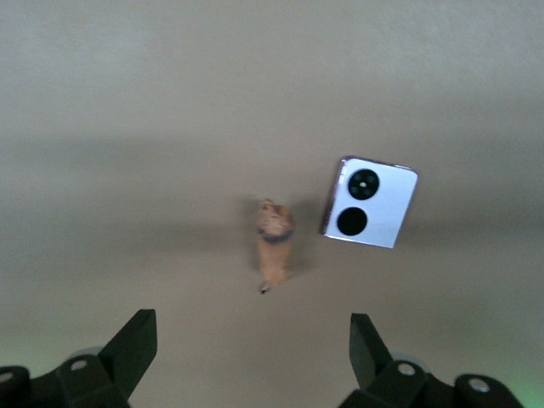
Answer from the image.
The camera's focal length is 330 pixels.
How much reach is still needed along the approach axis to get level with the lion statue seen at (274, 243) in inches? No need to be exact. -> 5 in
How much reach is still needed along the approach axis to get level with the phone seen at (371, 203) in inches? No need to be exact. -> 6 in
Relative to the TCP, is the phone seen at (371, 203) off to the right? Write 1 for yes and 0 for no. -> 1
Looking through the wrist camera, do I go up or down to face the lion statue seen at (274, 243) head-on? -> Up
For the phone seen at (371, 203), give the up-or-down offset from the gripper's boresight in the wrist image. [inches] No need to be exact. -> Up 2 in
